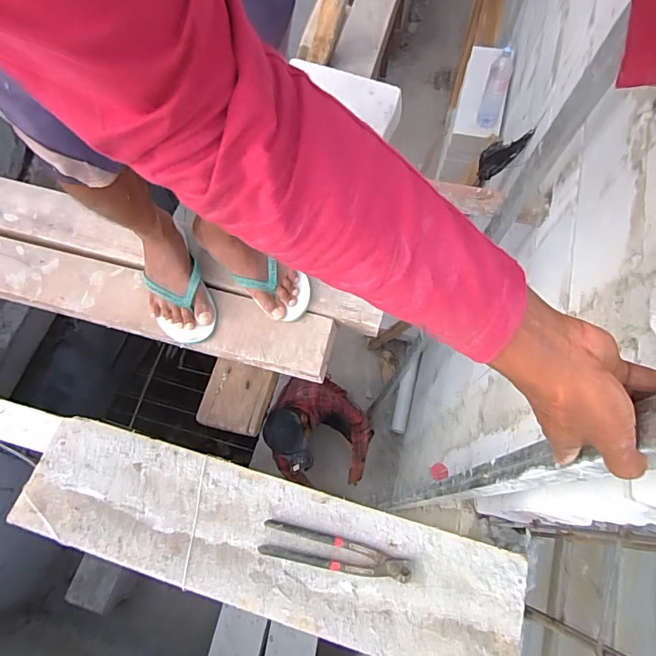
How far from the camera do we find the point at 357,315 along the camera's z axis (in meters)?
0.827

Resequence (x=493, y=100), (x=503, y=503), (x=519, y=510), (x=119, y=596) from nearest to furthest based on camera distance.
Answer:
(x=519, y=510)
(x=503, y=503)
(x=493, y=100)
(x=119, y=596)

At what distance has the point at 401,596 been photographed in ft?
2.056

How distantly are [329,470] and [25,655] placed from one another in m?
1.481

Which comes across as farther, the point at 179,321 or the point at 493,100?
the point at 493,100

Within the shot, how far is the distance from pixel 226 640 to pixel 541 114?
2.230m

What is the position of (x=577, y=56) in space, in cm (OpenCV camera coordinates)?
(62.6, -68.1, 110.1)

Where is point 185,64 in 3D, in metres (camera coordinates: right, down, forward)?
(-0.057, -0.105, 0.176)

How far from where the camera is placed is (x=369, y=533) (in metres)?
0.660

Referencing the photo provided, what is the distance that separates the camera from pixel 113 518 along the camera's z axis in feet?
2.193

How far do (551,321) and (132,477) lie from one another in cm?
65.6

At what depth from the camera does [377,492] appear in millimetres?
2518

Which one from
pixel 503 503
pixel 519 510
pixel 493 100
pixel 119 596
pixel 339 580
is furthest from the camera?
pixel 119 596

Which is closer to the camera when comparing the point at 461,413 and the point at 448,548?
the point at 448,548

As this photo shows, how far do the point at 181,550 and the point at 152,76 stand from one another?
65.7 cm

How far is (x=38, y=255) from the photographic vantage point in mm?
889

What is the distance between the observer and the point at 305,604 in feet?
2.036

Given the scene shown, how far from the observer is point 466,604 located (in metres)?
0.622

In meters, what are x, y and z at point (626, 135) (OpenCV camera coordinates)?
(0.493, -0.318, 0.725)

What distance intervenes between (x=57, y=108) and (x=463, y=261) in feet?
0.732

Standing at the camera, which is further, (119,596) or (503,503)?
(119,596)

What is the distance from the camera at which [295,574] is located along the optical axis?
0.637 meters

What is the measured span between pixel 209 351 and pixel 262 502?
290 mm
